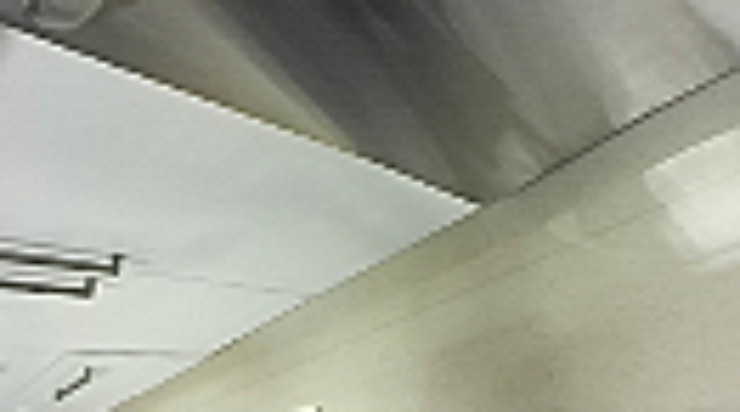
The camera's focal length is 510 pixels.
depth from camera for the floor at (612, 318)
Its depth is about 78.0 cm.

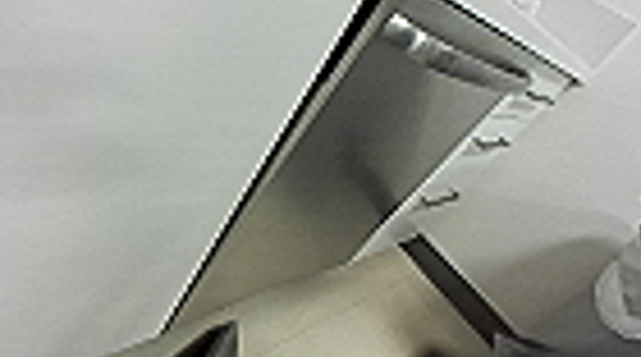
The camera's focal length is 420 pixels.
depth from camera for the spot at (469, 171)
Its depth is about 136.7 cm.

